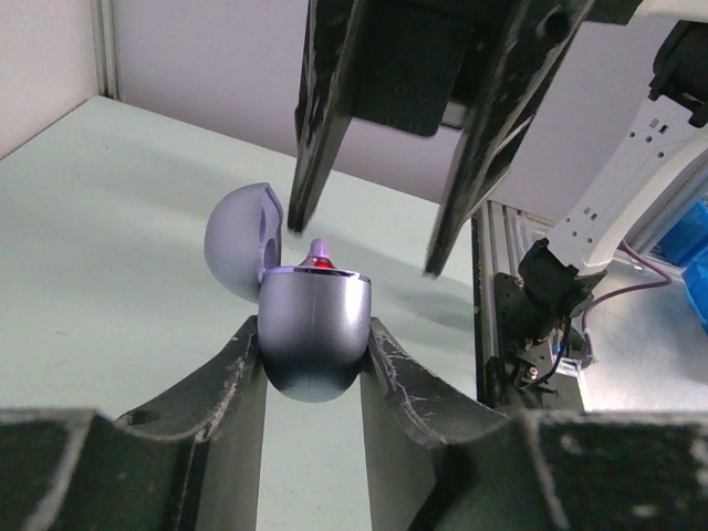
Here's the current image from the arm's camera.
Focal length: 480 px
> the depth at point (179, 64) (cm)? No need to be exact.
83 cm
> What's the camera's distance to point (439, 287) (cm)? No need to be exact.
70 cm
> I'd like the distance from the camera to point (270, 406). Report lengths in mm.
79 mm
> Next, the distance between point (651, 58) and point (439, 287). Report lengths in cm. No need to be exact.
46 cm
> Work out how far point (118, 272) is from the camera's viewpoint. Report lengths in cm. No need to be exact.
56 cm
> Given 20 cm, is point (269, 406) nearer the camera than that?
Yes
